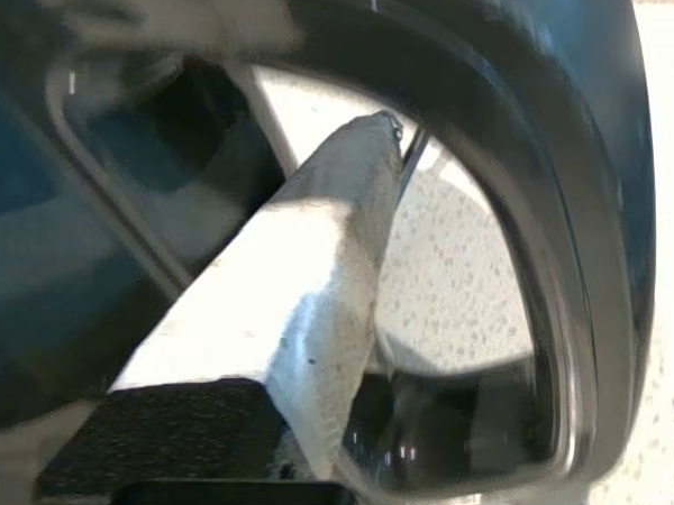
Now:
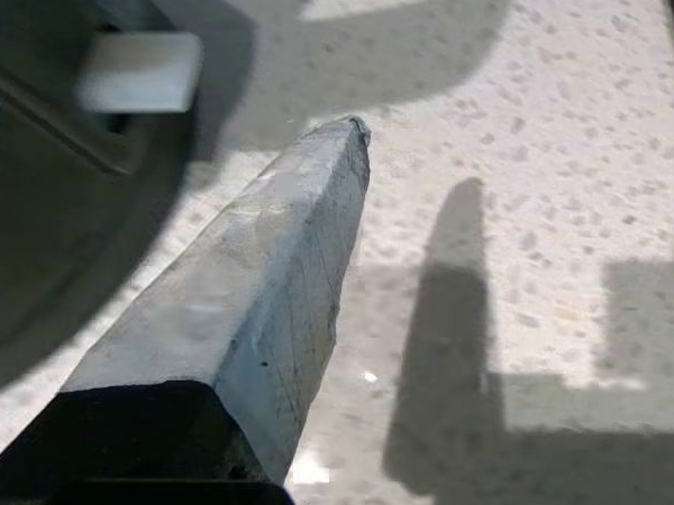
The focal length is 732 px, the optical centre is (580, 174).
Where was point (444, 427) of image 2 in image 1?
out of view
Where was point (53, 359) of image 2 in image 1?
out of view
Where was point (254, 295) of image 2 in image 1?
on the gripper
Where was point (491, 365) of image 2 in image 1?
out of view
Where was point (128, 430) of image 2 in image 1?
on the gripper
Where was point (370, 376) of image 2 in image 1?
out of view
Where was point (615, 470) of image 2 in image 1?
out of view
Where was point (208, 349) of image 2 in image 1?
on the gripper
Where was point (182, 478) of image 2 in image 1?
on the gripper
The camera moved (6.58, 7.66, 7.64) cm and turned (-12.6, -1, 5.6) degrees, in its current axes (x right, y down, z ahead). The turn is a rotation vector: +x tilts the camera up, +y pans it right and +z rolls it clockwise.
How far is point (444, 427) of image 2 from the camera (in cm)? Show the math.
Same point in image 1: out of view, so can't triangulate
Estimated depth ≈ 16.0 cm
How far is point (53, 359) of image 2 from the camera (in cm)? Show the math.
Same point in image 1: out of view, so can't triangulate
Estimated depth ≈ 16.7 cm
